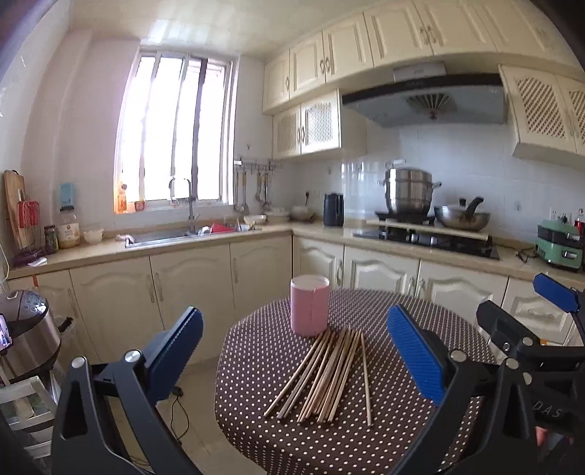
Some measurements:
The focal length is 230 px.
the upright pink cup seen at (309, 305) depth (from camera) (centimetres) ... 43.8
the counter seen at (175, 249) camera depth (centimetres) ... 97.3
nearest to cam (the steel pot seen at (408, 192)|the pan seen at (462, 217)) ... pan
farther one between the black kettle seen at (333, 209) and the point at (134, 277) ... black kettle seen at (333, 209)
